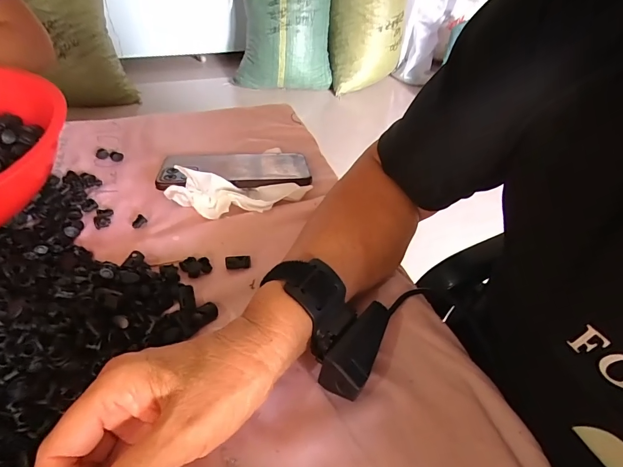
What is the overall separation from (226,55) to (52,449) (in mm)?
1920

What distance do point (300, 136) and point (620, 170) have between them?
0.335 m

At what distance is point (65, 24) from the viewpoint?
3.940ft

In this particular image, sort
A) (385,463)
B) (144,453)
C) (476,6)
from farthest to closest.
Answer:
(476,6)
(385,463)
(144,453)

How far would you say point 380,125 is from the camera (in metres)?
1.795

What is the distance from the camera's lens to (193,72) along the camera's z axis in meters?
1.792

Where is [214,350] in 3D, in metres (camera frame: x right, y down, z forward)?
(-0.053, 0.065, 0.197)

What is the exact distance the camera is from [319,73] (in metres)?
1.606

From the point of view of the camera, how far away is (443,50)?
181.4 cm

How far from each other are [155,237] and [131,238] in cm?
2.4

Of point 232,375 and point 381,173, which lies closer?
point 232,375

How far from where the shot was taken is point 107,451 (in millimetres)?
194

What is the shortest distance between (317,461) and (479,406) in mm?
123

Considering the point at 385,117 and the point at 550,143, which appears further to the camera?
the point at 385,117

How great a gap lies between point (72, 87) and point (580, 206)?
157.8cm

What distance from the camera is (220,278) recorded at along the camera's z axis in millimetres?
314

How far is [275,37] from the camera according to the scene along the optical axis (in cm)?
148.2

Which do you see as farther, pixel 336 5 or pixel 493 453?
pixel 336 5

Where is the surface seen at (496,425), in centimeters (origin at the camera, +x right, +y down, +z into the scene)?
(13.1, 13.6, 25.3)

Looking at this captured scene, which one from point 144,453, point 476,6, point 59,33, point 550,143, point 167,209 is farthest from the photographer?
point 476,6

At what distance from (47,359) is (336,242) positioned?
0.207 m

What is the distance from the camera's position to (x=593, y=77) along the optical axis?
0.259m

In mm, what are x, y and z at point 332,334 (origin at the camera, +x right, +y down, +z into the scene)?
(15, 70, 247)
